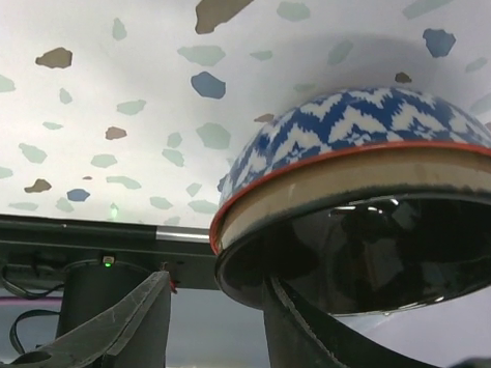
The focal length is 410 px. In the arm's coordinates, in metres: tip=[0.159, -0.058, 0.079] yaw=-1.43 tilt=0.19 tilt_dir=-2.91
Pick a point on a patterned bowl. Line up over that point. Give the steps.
Patterned bowl: at (432, 180)
Where the gripper would land: (212, 123)
Offset right in the image ≈ 0.059 m
Offset up in the image ≈ 0.050 m (measured in the arm's xy plane; from this camera angle, the point appears below the landing spot)
Image right, in the arm's axes = (cos(yaw), sin(yaw)) = (cos(-1.43), sin(-1.43)) = (0.140, -0.990)
Image up, in the arm's axes = (-sin(yaw), cos(yaw)) = (0.990, 0.140)
Move = offset right * image right + offset up * image up = 0.059 * (0.140, -0.990) + 0.050 * (0.990, 0.140) = (0.058, -0.051) m
Target = tip + move = (0.159, -0.058) + (0.058, -0.051) = (0.217, -0.109) m
Distance to move = sqrt(0.058^2 + (-0.051)^2) = 0.077 m
Lined up to begin with (within 0.02 m)? 0.077 >= 0.02, so no
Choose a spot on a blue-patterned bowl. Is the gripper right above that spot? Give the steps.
Blue-patterned bowl: at (351, 120)
Where the gripper would land: (212, 123)
Offset right in the image ≈ 0.041 m
Offset up in the image ≈ 0.049 m
Image right, in the arm's axes = (cos(yaw), sin(yaw)) = (cos(-1.43), sin(-1.43)) = (0.140, -0.990)
Image up, in the arm's axes = (-sin(yaw), cos(yaw)) = (0.990, 0.140)
Move = offset right * image right + offset up * image up = 0.041 * (0.140, -0.990) + 0.049 * (0.990, 0.140) = (0.054, -0.034) m
Target = tip + move = (0.159, -0.058) + (0.054, -0.034) = (0.213, -0.092) m
Distance to move = sqrt(0.054^2 + (-0.034)^2) = 0.064 m
Lined up (within 0.02 m)? 0.064 >= 0.02, so no
